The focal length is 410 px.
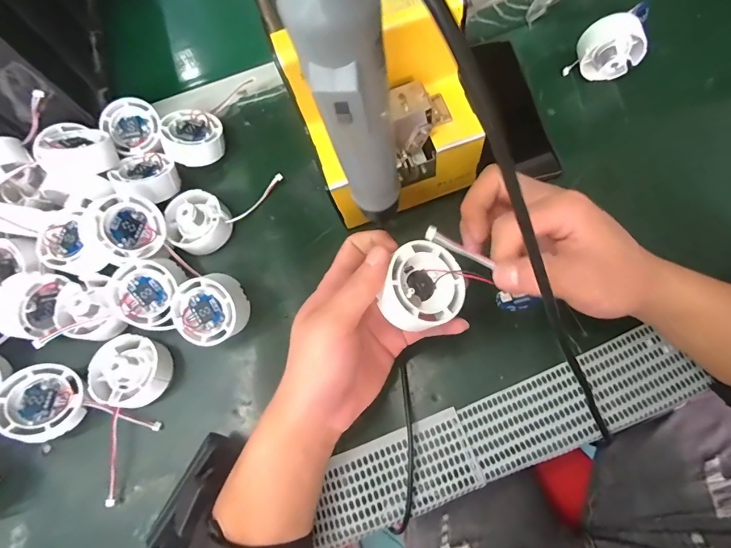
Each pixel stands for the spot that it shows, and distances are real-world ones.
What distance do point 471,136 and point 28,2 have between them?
422 mm

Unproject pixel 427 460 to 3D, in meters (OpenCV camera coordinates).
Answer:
(0.046, 0.136, 0.297)

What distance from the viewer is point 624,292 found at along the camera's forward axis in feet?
0.723

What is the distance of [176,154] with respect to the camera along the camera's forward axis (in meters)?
0.393

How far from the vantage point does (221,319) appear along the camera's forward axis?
1.099 ft

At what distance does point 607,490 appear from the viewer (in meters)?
0.430

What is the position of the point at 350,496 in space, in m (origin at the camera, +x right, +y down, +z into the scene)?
(-0.009, 0.159, 0.297)

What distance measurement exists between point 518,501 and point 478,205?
36.0 cm

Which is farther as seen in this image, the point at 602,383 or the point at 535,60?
the point at 535,60

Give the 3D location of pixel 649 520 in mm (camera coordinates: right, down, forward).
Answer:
(289, 250, 397)

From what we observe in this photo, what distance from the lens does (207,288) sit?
330 millimetres

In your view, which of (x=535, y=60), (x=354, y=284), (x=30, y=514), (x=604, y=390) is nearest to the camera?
(x=354, y=284)

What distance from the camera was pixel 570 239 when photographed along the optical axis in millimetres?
221

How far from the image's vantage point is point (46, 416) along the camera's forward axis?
329mm

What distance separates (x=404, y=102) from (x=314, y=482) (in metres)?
0.259

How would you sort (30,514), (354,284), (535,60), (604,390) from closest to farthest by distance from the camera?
(354,284) < (604,390) < (30,514) < (535,60)

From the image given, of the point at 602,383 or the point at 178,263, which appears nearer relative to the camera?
the point at 602,383

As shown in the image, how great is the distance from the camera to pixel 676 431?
397 millimetres

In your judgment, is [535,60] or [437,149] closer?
[437,149]

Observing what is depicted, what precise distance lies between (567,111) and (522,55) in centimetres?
7.4

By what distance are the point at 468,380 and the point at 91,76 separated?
1.601ft

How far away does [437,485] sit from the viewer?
0.292 metres

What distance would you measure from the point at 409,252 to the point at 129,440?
0.270 metres
